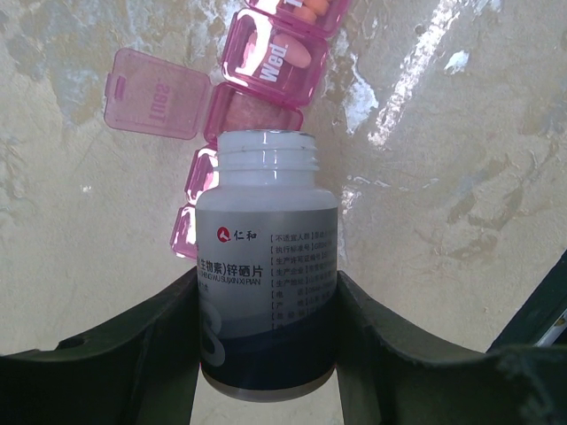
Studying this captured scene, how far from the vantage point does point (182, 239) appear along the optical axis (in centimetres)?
16.4

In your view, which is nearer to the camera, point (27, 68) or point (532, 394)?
point (532, 394)

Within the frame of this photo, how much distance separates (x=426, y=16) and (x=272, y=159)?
0.104 meters

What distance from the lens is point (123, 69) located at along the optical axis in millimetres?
114

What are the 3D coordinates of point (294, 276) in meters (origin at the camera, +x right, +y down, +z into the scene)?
(0.002, 0.019, 0.106)

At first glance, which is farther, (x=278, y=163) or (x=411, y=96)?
(x=411, y=96)

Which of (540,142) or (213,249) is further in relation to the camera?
(540,142)

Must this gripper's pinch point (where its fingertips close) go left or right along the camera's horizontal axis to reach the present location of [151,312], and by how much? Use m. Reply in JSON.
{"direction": "left", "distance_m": 0.029}

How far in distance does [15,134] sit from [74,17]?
2.60 inches

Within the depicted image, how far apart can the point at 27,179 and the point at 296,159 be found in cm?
15.6

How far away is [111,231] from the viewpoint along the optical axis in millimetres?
189

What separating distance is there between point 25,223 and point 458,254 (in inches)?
9.45

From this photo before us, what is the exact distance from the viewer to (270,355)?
107mm

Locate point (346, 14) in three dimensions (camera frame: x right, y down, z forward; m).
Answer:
(0.025, -0.088, 0.150)

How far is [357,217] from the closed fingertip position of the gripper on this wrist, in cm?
6.2

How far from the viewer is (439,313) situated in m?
0.204

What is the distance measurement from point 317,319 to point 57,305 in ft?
0.585

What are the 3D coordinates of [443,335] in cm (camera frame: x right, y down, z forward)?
(9.4, 7.3, 20.9)

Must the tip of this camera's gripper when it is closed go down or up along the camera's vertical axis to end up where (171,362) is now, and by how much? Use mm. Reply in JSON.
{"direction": "down", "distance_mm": 17}

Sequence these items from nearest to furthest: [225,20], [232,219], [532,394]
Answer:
[532,394] < [232,219] < [225,20]

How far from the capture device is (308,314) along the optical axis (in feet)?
0.360

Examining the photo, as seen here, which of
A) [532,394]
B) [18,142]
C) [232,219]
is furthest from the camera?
[18,142]

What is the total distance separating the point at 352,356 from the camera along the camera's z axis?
0.313 feet

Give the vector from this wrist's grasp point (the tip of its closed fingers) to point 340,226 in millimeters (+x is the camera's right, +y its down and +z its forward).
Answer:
(36, -18, 38)

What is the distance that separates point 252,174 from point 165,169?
86mm

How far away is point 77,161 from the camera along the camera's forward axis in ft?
0.576

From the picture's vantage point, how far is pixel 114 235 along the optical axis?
190 mm
